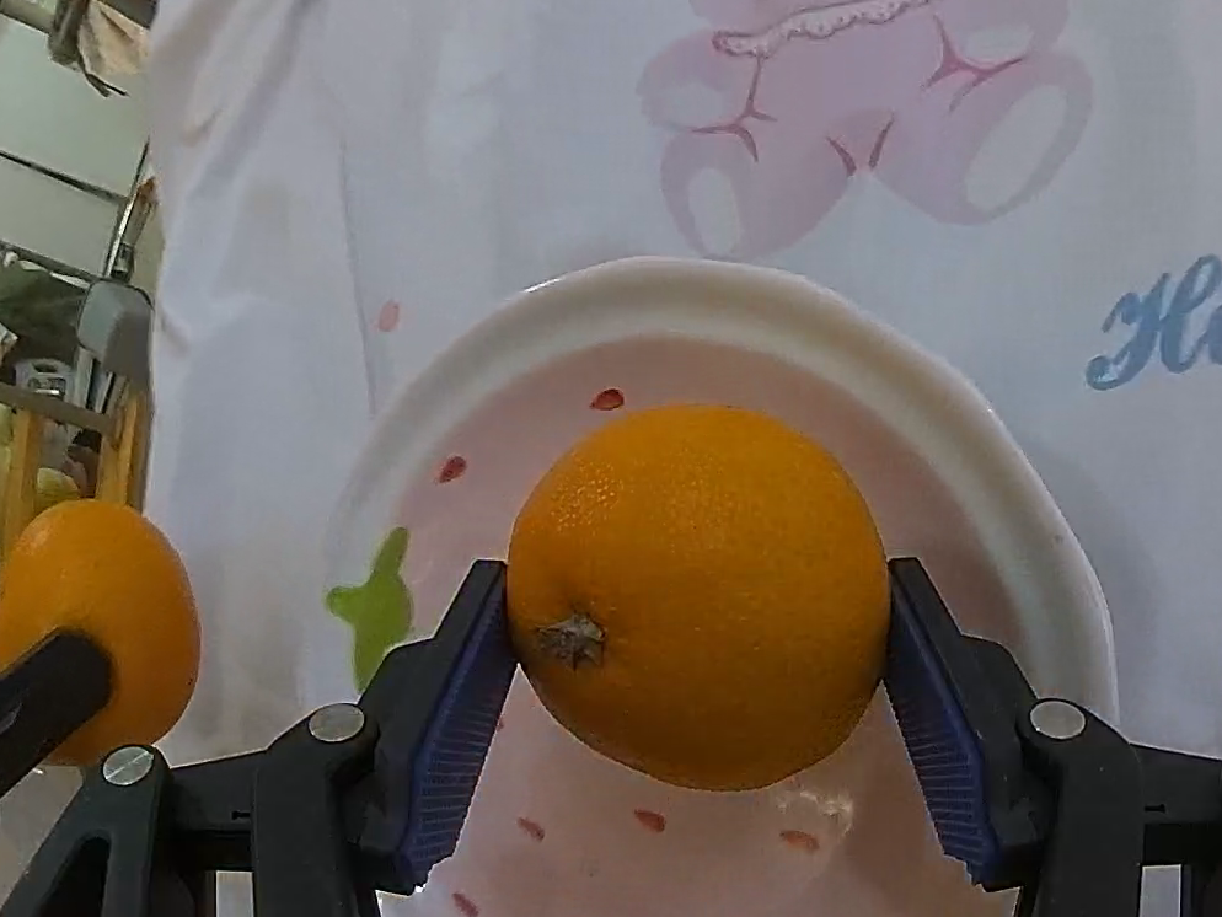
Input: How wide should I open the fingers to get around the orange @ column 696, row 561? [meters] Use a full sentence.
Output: The physical width of the orange @ column 696, row 561 comes out to 0.053 meters.
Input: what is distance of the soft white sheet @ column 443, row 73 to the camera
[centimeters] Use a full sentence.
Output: From the lens, the soft white sheet @ column 443, row 73 is about 23.2 centimeters away.
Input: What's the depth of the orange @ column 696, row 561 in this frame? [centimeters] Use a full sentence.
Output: In this image, the depth of the orange @ column 696, row 561 is roughly 9.4 centimeters.
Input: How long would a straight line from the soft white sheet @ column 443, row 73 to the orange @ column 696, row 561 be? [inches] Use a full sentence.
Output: The vector from the soft white sheet @ column 443, row 73 to the orange @ column 696, row 561 has a length of 8.1 inches.
